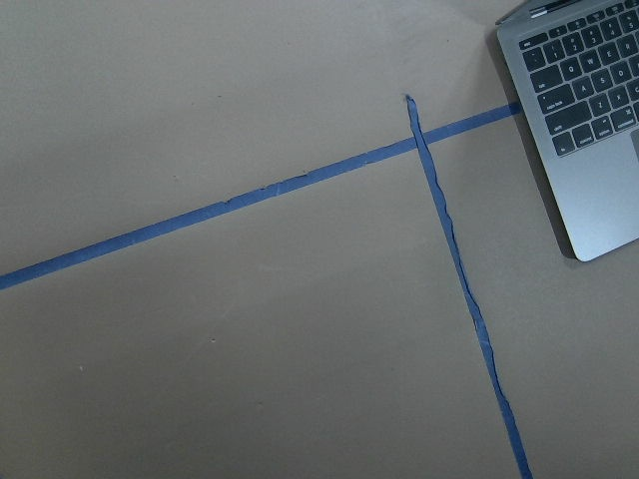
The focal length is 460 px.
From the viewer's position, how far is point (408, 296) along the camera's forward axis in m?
0.39

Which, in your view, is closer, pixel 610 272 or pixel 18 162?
pixel 18 162

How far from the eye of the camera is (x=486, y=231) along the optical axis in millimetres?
393

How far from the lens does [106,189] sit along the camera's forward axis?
35.3 cm

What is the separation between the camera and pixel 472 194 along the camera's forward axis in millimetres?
390

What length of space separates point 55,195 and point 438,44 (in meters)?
0.32

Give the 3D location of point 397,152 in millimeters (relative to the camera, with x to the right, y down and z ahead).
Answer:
(64, -74, 380)

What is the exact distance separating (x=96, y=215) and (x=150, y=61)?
124 mm

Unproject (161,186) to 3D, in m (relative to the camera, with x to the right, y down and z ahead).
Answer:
(-0.122, -0.043, 0.358)

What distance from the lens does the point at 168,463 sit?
1.209 ft

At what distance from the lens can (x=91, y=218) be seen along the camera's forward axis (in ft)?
1.16

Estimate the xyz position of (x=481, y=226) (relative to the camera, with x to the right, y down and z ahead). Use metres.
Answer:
(0.136, -0.014, 0.392)

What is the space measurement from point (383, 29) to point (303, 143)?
0.371ft

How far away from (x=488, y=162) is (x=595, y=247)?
0.12m

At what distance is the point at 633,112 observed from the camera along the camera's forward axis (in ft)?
1.31

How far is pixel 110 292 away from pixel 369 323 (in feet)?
0.68

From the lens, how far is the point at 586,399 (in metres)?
0.41

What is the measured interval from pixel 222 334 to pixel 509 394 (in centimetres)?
25.1

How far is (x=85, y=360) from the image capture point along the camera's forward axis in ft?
1.17

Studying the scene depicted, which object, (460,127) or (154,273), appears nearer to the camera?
(154,273)
